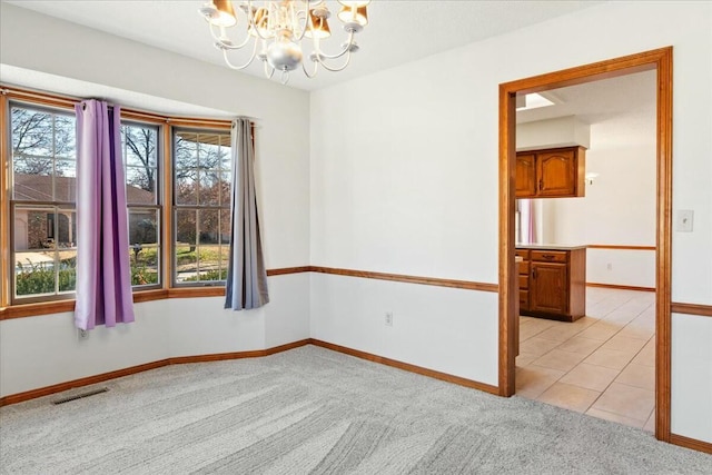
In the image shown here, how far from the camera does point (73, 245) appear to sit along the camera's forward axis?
11.5 ft

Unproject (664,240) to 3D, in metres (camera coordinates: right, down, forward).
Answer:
(1.78, 0.02, 2.59)

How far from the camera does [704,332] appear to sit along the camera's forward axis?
8.13ft

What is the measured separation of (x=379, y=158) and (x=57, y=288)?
2802mm

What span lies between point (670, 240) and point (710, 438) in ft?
3.63

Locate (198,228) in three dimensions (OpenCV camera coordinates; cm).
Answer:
(-146, -8, 418)

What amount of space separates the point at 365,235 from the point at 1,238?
2.76 metres

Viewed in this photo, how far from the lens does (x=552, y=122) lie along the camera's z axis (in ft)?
19.4

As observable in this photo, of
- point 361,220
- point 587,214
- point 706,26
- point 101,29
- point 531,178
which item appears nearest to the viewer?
point 706,26

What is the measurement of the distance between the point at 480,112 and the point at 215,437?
9.36 ft

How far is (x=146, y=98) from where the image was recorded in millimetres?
3508

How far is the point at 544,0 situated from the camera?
2740 millimetres

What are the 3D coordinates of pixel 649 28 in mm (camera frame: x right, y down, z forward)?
(1723, -1230, 2639)

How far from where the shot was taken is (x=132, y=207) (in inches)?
150

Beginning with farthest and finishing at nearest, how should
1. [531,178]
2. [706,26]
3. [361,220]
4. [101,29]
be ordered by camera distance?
[531,178]
[361,220]
[101,29]
[706,26]

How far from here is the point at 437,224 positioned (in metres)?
3.64

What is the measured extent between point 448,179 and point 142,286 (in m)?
2.77

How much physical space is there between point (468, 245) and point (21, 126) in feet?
11.2

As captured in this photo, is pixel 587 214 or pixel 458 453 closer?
pixel 458 453

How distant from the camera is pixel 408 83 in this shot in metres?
3.81

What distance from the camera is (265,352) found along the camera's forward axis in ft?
13.9

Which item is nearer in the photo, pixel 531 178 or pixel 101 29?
pixel 101 29

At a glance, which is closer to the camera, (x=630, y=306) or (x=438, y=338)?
(x=438, y=338)
